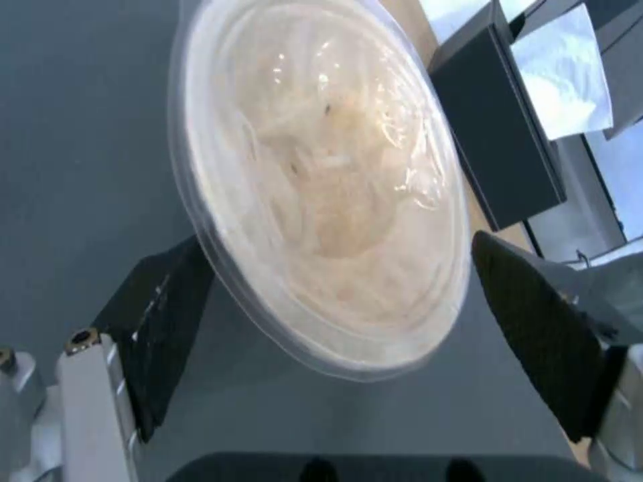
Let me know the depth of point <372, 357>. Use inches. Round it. 5
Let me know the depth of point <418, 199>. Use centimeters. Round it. 22
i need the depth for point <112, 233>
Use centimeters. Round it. 14
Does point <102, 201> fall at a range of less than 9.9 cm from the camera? no
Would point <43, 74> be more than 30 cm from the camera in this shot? no
